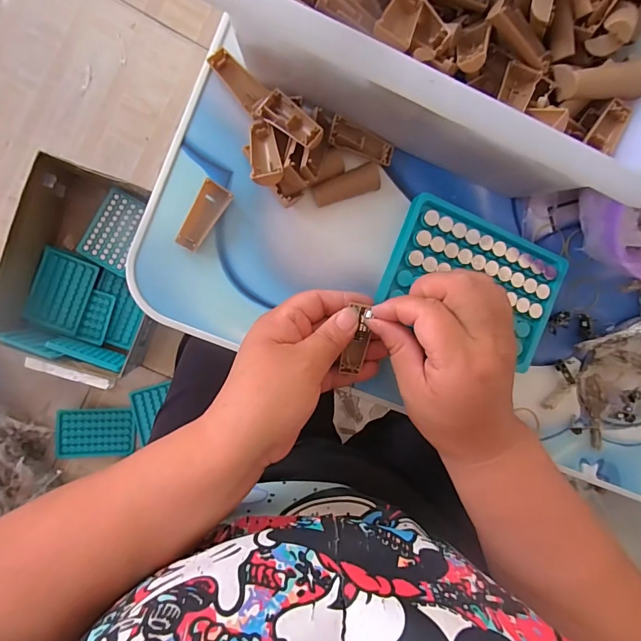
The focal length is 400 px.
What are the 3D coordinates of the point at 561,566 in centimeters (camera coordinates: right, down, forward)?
(14.8, 15.1, 24.9)

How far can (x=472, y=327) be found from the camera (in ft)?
0.753

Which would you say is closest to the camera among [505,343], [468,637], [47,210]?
[468,637]

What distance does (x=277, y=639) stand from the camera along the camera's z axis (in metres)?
0.177

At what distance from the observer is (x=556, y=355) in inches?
13.28

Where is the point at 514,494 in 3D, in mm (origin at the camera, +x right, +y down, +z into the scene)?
(120, 108, 250)

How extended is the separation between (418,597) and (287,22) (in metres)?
0.292

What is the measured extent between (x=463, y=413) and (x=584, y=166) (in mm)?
146

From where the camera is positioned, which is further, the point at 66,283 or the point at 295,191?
the point at 66,283

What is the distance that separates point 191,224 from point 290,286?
8.3 centimetres

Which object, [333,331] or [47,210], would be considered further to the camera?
[47,210]

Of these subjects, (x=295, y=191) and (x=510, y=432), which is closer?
(x=510, y=432)

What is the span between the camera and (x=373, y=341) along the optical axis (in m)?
0.287

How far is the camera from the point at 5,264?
653 mm

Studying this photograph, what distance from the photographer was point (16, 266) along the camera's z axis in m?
0.680

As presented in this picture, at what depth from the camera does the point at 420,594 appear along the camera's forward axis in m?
0.214

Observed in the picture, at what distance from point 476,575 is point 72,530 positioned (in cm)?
22.6

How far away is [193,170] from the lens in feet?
0.953

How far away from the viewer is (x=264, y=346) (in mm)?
242

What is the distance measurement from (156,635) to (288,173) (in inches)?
10.04

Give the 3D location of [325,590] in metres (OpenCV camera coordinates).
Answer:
(0.003, 0.136, 0.203)

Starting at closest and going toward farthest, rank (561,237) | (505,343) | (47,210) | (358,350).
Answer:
(505,343), (358,350), (561,237), (47,210)

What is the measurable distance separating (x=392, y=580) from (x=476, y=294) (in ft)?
0.537
